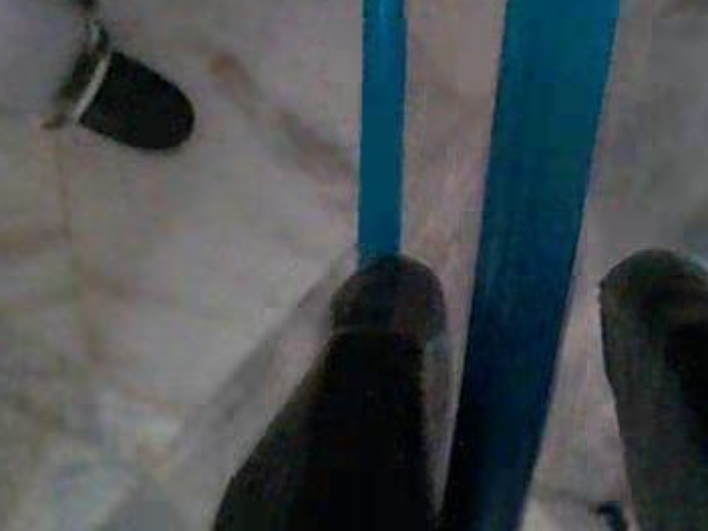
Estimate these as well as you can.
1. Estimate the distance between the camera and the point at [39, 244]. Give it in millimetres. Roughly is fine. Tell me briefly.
725 millimetres or so.
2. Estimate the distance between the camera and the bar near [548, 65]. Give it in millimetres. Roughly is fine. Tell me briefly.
76 millimetres or so.
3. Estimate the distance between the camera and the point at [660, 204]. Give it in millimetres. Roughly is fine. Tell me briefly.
781 millimetres or so.
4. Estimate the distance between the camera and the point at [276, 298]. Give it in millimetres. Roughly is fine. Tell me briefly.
747 millimetres or so.
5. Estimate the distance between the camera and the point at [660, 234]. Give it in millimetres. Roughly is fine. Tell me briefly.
785 millimetres or so.
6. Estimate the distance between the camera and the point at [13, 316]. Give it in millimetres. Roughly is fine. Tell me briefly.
734 millimetres or so.
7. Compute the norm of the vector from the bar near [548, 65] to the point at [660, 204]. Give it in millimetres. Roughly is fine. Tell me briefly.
Around 762 millimetres.
